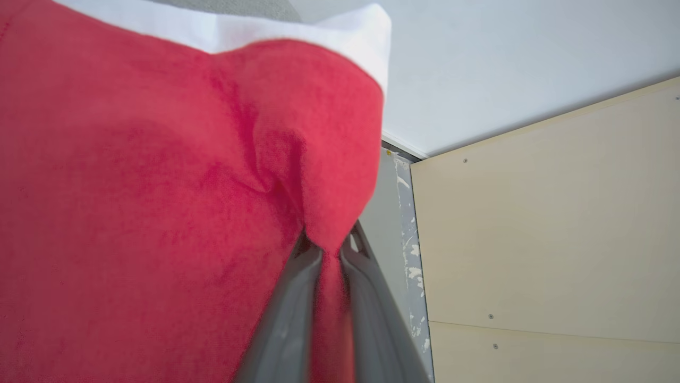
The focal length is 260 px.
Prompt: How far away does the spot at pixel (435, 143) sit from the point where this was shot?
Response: About 72.6 cm.

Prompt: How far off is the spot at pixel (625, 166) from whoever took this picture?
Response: 43.4 cm from the camera.

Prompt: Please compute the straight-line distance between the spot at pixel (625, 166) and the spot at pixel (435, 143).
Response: That's roughly 39.0 cm.

